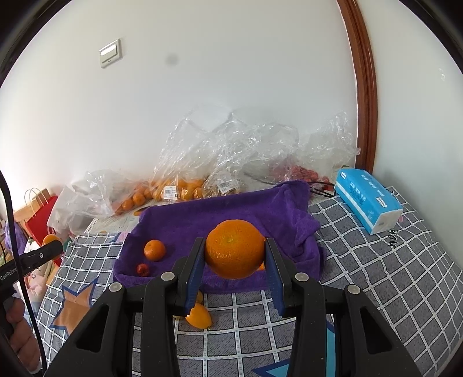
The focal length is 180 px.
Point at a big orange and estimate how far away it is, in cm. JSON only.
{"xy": [233, 253], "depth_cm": 10.1}
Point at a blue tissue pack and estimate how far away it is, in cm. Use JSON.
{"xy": [376, 208], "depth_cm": 23.7}
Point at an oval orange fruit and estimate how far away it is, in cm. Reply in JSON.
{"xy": [155, 249], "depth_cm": 28.9}
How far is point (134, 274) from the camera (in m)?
0.258
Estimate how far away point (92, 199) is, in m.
0.352
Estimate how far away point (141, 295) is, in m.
0.066
